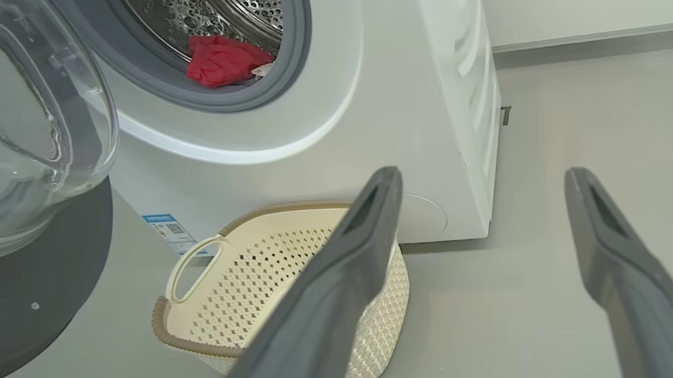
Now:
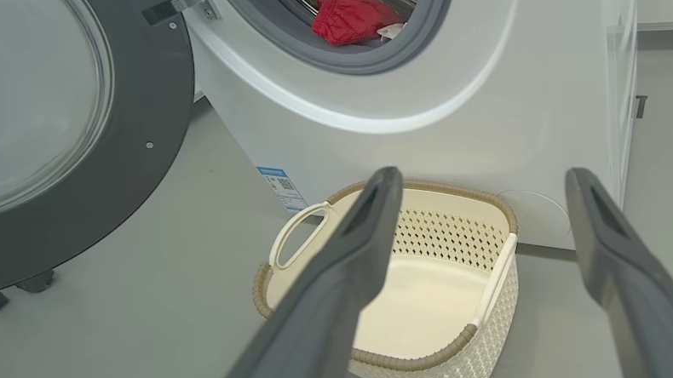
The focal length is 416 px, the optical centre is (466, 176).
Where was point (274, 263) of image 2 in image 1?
[172, 297]
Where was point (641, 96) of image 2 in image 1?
[505, 107]
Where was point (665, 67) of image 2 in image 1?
[525, 81]
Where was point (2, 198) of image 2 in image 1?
out of view
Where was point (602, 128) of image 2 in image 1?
[452, 133]
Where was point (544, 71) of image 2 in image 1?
[396, 92]
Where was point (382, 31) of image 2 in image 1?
[255, 71]
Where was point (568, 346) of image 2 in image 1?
[456, 321]
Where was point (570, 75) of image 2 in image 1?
[417, 93]
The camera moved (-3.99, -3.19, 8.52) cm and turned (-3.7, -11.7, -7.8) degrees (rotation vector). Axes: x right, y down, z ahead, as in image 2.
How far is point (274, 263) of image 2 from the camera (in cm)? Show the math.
In image 1: (172, 297)
Lens distortion: small
Without the rotation = (172, 297) rotated by (3.7, 11.7, 7.8) degrees = (277, 226)
Disparity in y = 226 - 263 = -37 px
Pixels from centre = 226 - 176 = 50 px
Depth = (focal length * move down - pixels from centre * move ahead) / disparity = (416 * (-3.19) - 50 * 8.52) / (-37) = (-1327.04 - 426) / (-37) = -1753.04 / (-37) = 47.4 cm
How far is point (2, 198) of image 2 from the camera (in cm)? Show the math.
In image 1: out of view, so can't triangulate
Estimated depth ≈ 37.5 cm
